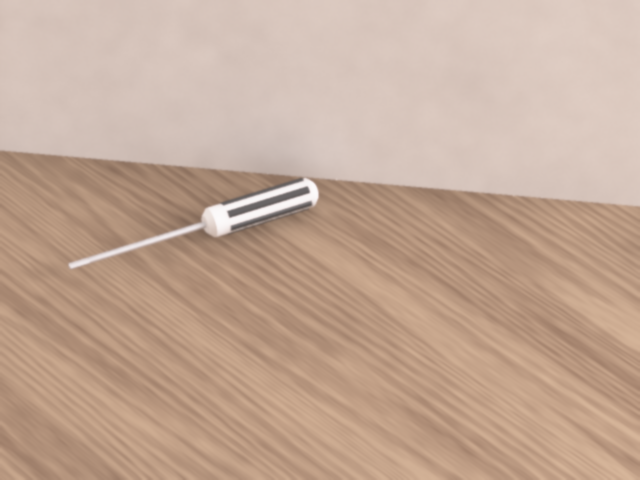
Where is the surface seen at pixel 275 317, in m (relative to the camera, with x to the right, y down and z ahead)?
(-0.021, 0.036, 1.239)

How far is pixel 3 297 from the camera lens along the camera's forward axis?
124.9cm

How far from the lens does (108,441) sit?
1.18 metres

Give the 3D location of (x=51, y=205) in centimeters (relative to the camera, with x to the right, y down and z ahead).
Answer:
(-13.2, -1.7, 130.3)

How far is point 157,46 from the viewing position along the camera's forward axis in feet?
4.20

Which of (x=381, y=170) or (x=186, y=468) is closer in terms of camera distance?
(x=186, y=468)

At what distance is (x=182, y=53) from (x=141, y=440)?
0.21 metres

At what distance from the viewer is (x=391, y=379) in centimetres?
120.6

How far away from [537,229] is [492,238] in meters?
0.02

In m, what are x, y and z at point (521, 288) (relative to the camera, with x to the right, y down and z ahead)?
(0.096, 0.023, 1.255)

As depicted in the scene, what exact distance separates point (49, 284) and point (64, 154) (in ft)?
0.33

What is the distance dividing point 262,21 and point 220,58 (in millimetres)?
32

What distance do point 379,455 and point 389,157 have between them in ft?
0.63

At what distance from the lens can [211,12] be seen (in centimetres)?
126.4

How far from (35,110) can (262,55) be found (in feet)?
0.41

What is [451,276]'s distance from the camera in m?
1.26

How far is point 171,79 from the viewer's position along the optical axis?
1293 mm

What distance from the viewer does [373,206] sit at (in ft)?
4.27

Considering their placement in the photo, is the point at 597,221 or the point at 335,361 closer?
the point at 335,361

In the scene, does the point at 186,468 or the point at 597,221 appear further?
the point at 597,221

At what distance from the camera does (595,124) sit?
127.5 centimetres
